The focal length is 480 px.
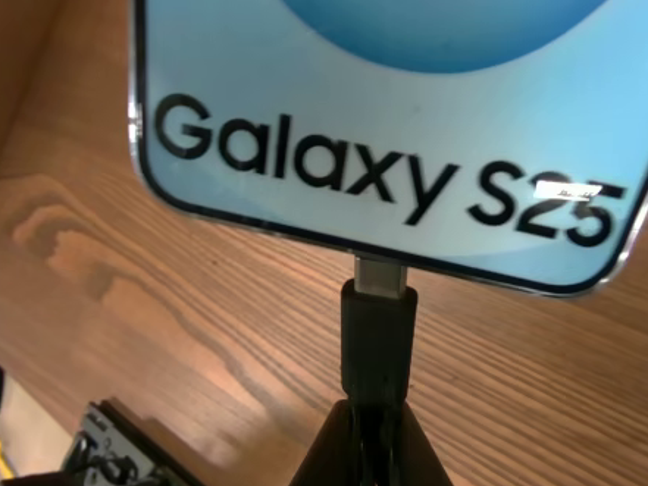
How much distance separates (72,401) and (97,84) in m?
0.394

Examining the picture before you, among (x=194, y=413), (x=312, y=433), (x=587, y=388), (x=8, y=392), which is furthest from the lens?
(x=8, y=392)

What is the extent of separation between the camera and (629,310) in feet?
0.951

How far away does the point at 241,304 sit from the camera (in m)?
0.456

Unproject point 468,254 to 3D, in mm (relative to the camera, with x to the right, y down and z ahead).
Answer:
(20, 2, 64)

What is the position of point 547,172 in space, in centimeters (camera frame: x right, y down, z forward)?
(2.8, -0.9, 5.7)

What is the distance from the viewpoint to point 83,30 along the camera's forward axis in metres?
0.695

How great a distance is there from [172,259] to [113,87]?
265 mm

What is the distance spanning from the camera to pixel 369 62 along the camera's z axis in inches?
2.36

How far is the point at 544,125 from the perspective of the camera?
0.183 ft

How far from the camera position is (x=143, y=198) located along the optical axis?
1.834 feet

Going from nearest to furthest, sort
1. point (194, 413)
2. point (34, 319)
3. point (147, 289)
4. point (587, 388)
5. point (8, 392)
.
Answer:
point (587, 388) → point (194, 413) → point (147, 289) → point (34, 319) → point (8, 392)

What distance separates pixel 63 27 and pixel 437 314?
688 mm

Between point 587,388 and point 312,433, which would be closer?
point 587,388

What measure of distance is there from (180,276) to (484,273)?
1.550 feet

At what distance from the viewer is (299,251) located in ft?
1.424

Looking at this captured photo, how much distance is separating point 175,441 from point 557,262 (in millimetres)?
478

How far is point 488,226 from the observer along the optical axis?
0.062 meters

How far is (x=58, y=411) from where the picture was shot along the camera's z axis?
56.4 centimetres

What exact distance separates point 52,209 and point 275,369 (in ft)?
1.332

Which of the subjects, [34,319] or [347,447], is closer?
[347,447]

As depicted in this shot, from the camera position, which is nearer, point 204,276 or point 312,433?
point 312,433

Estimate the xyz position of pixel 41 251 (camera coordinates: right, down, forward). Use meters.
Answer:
(-0.353, 0.011, 0.637)
